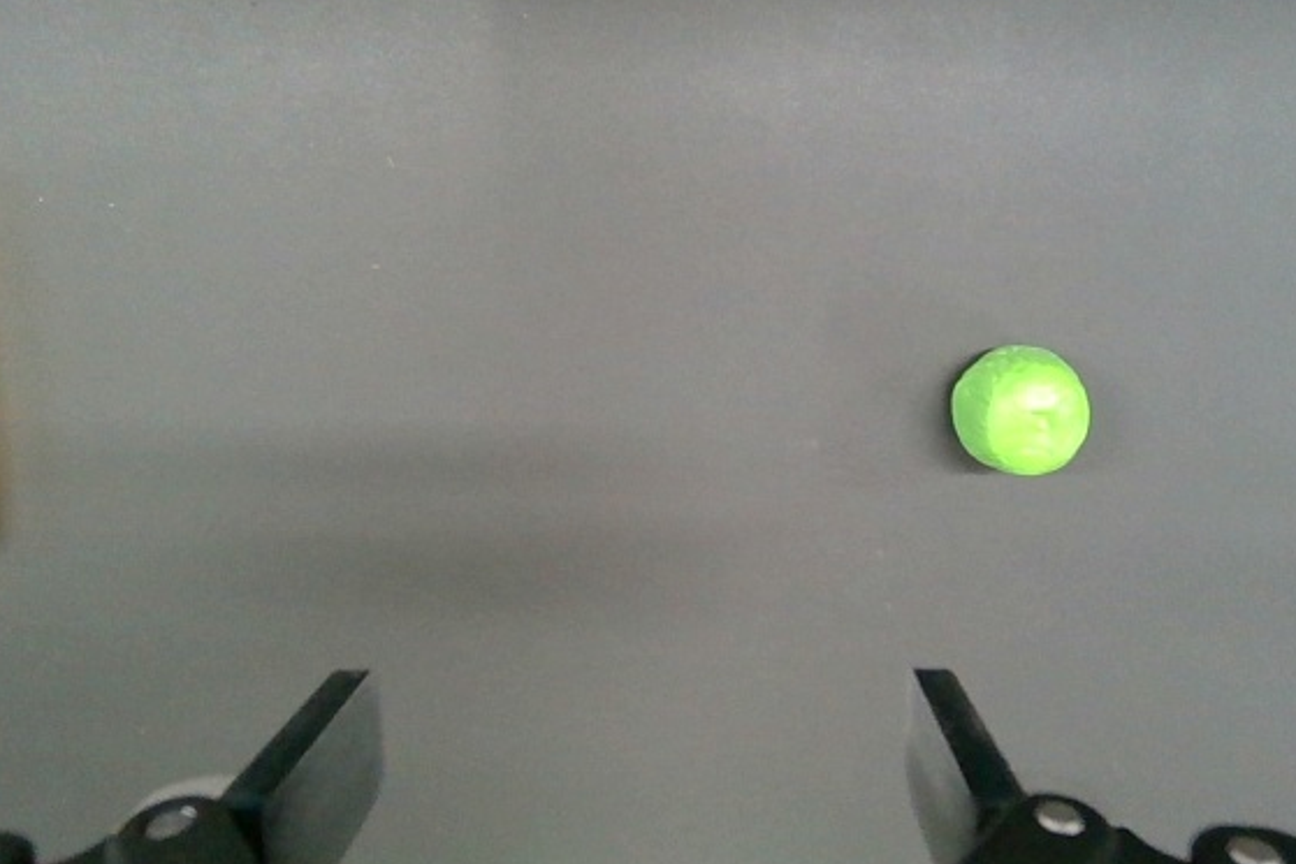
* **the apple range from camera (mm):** 501
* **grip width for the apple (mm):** 79
